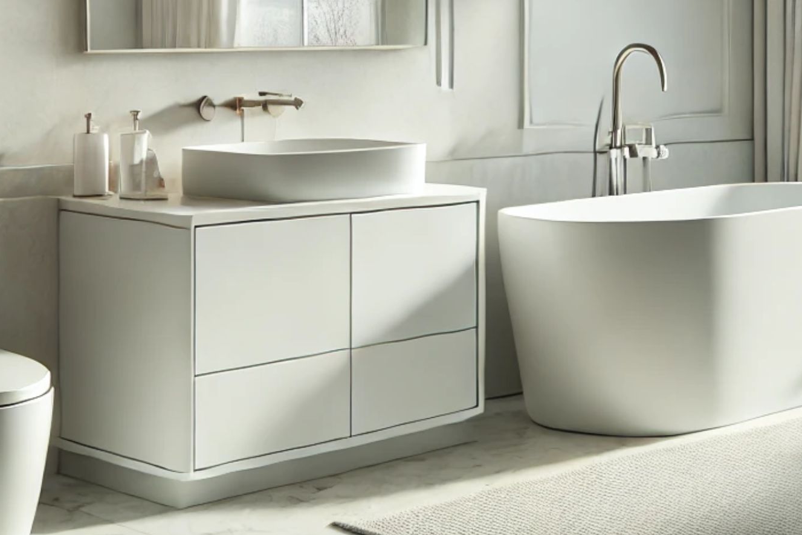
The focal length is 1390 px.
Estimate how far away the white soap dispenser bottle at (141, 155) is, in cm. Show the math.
Edge pixels: (139, 110), (139, 199)
Real size ≈ 21.6 cm
Apparent size = 199 − 110 = 89 px
Distance = focal length × real size / apparent size = 1390 × 21.6 / 89 = 337.3 cm
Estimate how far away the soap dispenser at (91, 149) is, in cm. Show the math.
Edge pixels: (90, 112), (89, 196)
Real size ≈ 20.4 cm
Apparent size = √((90 − 89)² + (196 − 112)²) = 84 px
Distance = focal length × real size / apparent size = 1390 × 20.4 / 84 = 337.6 cm
